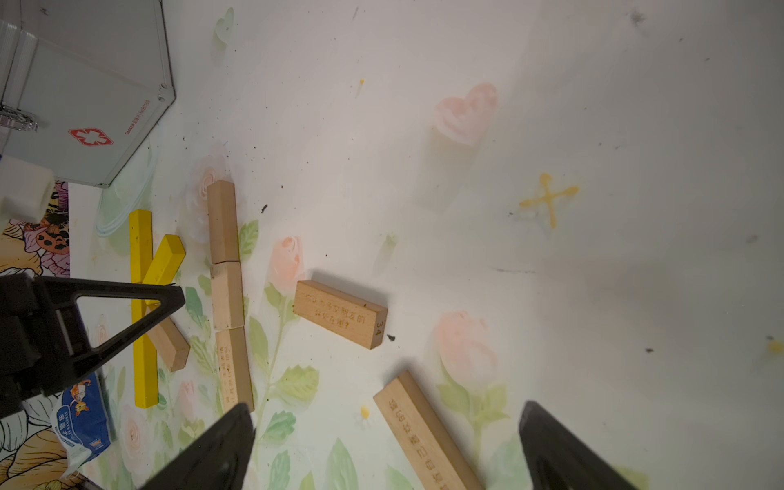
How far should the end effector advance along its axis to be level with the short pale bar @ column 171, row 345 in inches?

6.9 in

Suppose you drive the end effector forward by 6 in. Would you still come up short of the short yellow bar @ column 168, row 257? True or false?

true

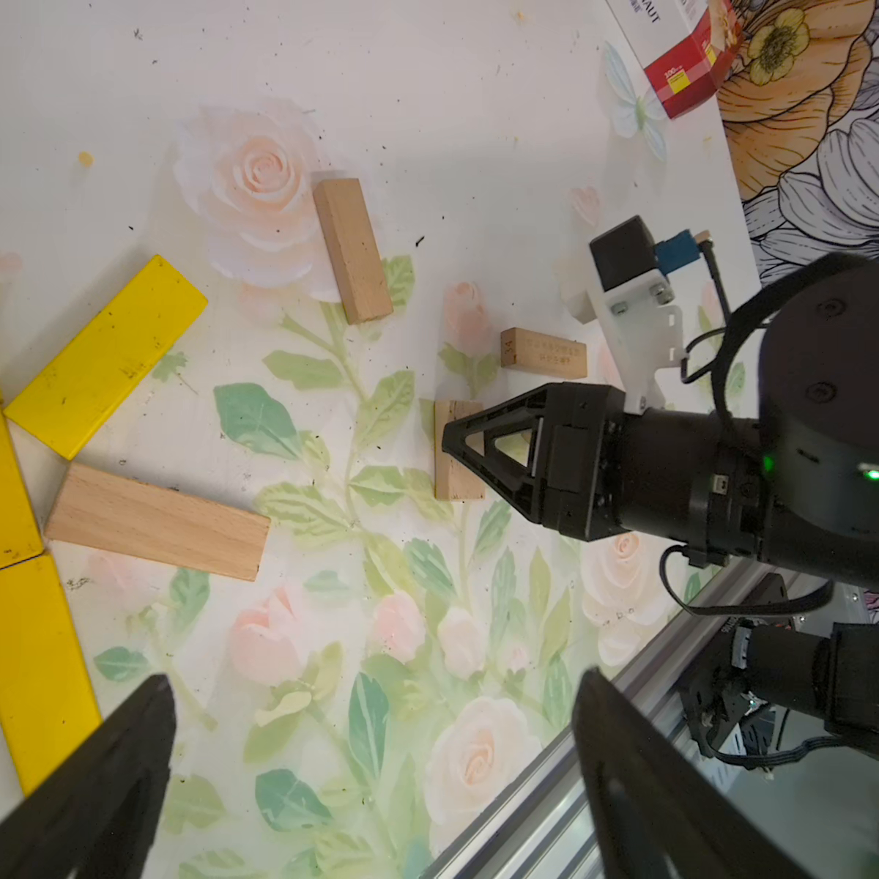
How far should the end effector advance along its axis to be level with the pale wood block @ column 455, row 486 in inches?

7.7 in

